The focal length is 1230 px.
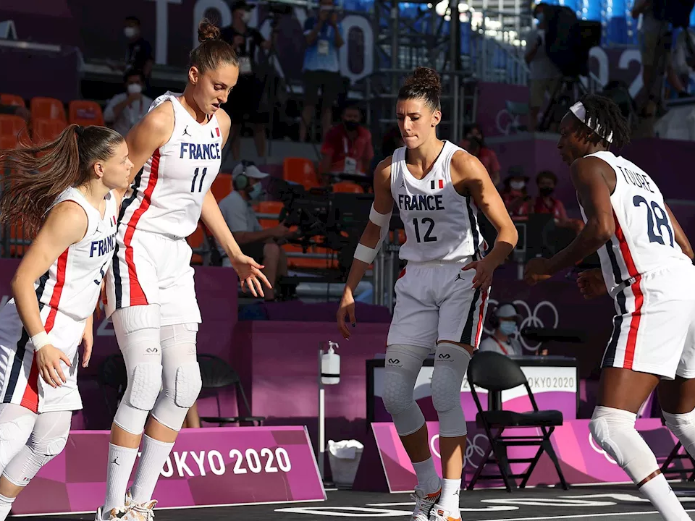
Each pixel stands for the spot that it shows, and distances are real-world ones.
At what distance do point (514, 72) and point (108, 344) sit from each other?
14.4m

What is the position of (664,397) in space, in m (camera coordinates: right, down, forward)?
(1.46, 0.63, 5.68)

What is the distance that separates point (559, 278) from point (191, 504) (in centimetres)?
631

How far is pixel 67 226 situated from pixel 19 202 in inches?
15.8

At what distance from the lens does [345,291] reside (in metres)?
6.76

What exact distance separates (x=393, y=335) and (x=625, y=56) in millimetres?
21057

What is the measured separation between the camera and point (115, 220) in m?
5.59

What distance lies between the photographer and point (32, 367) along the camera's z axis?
512 centimetres

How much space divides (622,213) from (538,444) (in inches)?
178

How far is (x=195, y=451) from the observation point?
26.0ft

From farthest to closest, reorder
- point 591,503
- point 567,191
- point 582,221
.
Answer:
point 567,191
point 582,221
point 591,503

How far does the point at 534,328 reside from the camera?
1200cm

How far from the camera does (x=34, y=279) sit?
504 cm

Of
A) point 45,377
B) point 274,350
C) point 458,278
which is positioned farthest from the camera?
point 274,350

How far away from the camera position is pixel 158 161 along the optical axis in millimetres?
5988

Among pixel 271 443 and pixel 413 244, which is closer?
pixel 413 244

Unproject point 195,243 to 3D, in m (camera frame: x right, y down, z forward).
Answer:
(-1.63, -0.18, 13.16)

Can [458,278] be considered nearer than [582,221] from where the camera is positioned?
Yes

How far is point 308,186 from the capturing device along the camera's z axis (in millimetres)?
15924

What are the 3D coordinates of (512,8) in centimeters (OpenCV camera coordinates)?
(397, -608, 2962)

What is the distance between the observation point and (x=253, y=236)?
11.8 metres

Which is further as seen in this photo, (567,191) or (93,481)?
(567,191)

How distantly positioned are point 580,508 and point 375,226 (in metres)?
2.44
